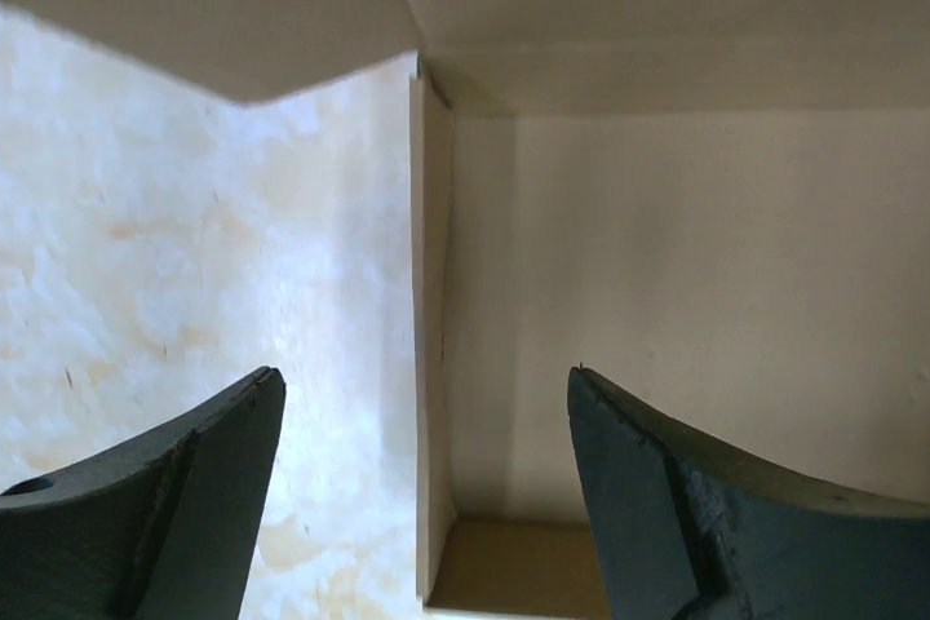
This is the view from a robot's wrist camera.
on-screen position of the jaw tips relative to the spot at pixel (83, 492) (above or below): above
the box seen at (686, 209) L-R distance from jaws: right: 10.6 cm
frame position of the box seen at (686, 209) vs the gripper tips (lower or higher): higher
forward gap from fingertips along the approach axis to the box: 9.5 cm
